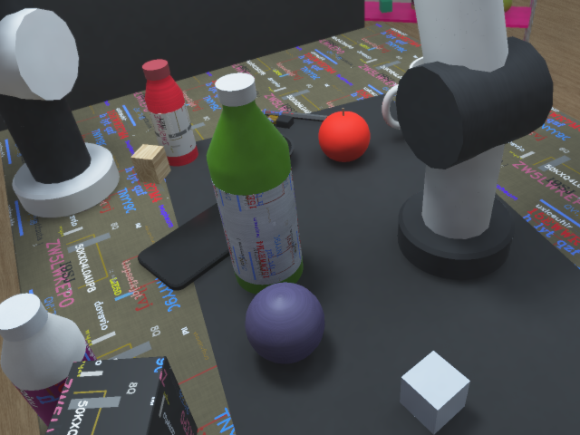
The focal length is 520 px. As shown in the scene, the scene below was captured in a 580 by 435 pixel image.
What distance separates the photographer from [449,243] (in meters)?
0.485

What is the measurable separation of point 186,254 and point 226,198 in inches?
5.39

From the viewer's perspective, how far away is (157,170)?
0.659 meters

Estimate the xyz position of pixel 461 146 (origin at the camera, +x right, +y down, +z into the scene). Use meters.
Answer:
(0.131, -0.054, 0.390)

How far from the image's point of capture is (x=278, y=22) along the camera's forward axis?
101.0 centimetres

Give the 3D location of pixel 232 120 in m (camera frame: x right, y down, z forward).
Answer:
(-0.044, -0.075, 0.407)

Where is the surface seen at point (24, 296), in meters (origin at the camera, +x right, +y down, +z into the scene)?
(-0.178, 0.053, 0.358)

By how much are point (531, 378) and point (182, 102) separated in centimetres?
49.1

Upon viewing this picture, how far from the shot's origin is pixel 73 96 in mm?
919

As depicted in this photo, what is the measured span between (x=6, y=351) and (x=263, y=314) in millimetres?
176

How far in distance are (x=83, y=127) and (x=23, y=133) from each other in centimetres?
22.2

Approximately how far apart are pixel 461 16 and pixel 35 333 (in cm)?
36.9

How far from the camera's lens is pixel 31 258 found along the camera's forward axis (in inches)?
23.02

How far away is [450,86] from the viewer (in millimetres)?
380

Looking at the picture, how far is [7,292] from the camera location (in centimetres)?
167.1

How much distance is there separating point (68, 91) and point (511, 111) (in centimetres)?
45.7

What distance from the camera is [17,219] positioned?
64.2 centimetres

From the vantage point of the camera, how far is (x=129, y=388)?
1.087 feet
